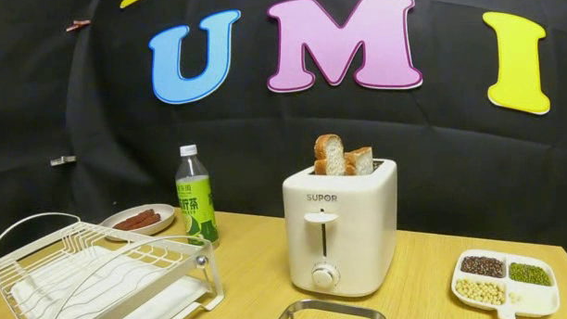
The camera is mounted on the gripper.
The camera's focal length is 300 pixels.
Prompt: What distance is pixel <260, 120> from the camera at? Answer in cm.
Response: Roughly 75.0 cm.

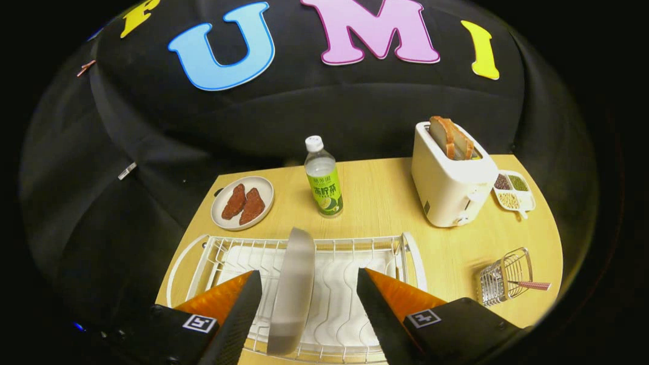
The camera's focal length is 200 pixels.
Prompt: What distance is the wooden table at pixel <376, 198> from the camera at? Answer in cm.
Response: Roughly 47.9 cm.

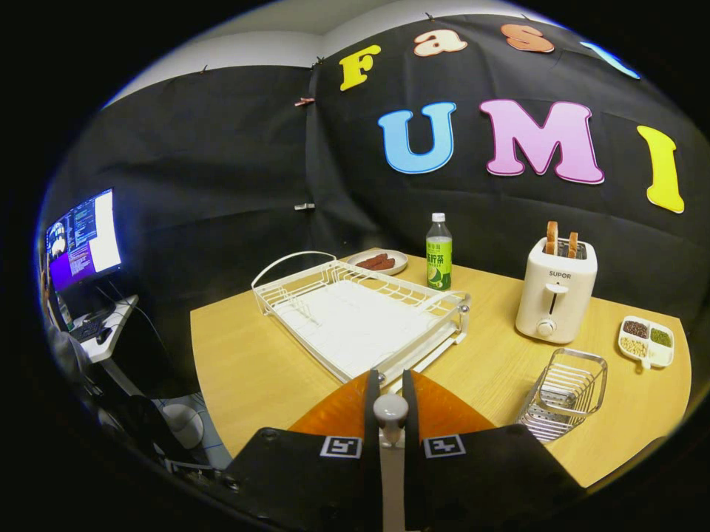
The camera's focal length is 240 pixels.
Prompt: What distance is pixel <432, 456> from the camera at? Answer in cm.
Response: Roughly 4.9 cm.

